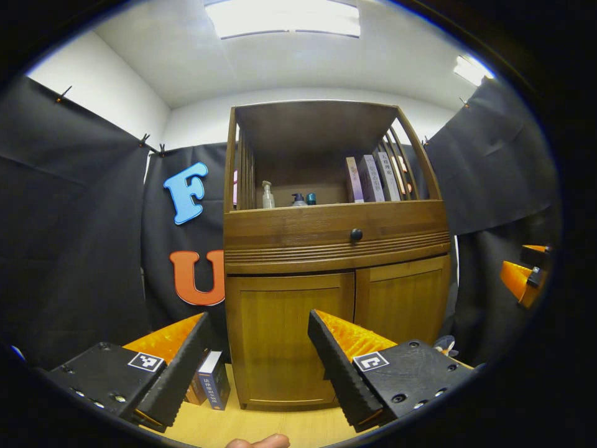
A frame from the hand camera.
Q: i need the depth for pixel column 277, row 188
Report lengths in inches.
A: About 31.6 inches.
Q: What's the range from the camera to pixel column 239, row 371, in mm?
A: 323 millimetres or so.
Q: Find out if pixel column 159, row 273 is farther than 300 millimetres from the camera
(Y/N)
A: Y
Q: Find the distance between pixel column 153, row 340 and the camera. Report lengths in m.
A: Roughly 0.074 metres from the viewpoint.
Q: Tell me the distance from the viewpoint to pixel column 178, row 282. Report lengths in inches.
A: About 28.9 inches.
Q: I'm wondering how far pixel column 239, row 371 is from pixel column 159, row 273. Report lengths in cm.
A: About 63.8 centimetres, straight-line.
